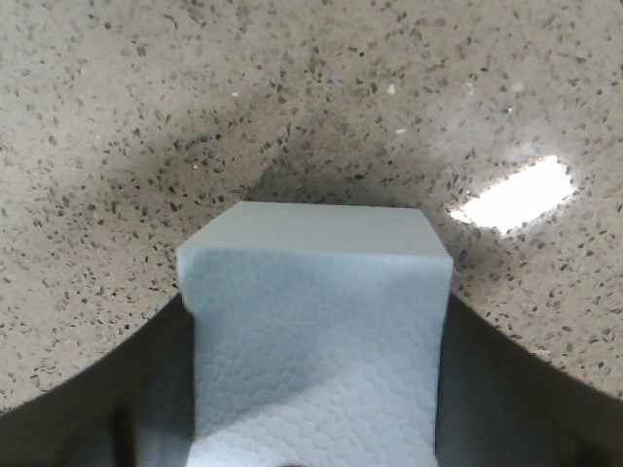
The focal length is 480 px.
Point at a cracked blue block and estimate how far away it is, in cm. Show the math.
Location: (316, 302)
Endpoints: (196, 334), (441, 334)
Size in pixels = 441 − 196 = 245 px
Physical size ≈ 5.1 cm
Depth = focal length × physical size ÷ size in pixels = 480 × 5.1 ÷ 245 = 10.0 cm
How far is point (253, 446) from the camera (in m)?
0.104
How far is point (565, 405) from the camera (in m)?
0.070
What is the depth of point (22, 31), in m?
0.159
